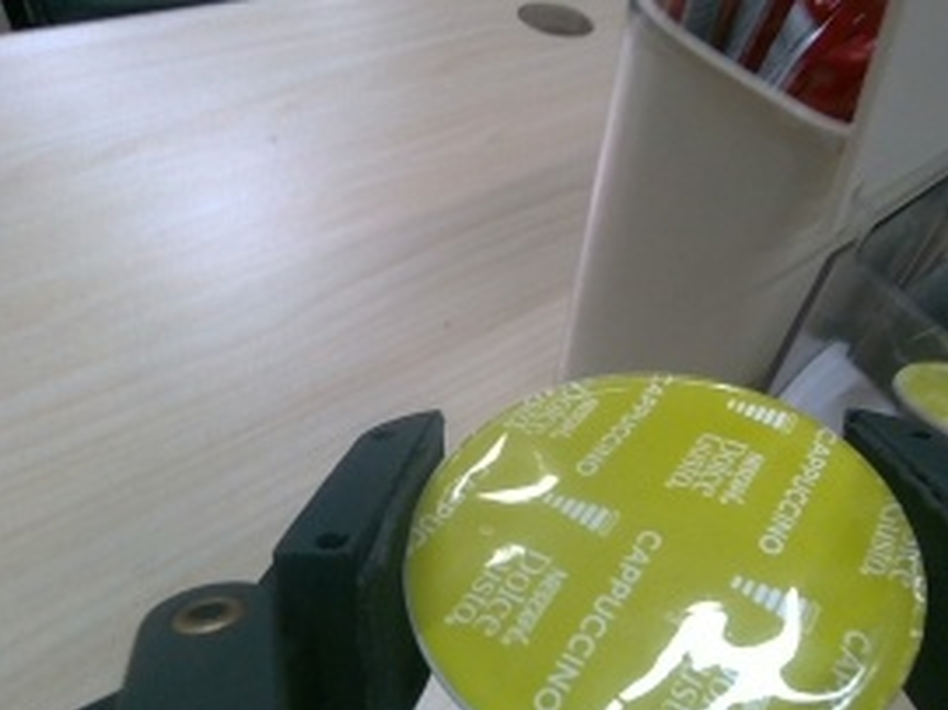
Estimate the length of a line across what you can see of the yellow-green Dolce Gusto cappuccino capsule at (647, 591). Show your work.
True size: about 4.8 cm
Edge pixels: (407, 591), (921, 591)
Size in the image = 921 - 407 = 514 px
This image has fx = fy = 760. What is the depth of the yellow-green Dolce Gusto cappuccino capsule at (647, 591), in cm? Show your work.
Distance = focal length * true size / size in the image = 760 * 4.8 / 514 = 7.1 cm
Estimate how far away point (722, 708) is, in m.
0.061
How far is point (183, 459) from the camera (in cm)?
23.2
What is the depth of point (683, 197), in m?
0.176
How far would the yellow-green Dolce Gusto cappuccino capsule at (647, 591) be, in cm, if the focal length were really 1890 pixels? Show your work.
Distance = focal length * true size / size in the image = 1890 * 4.8 / 514 = 17.6 cm
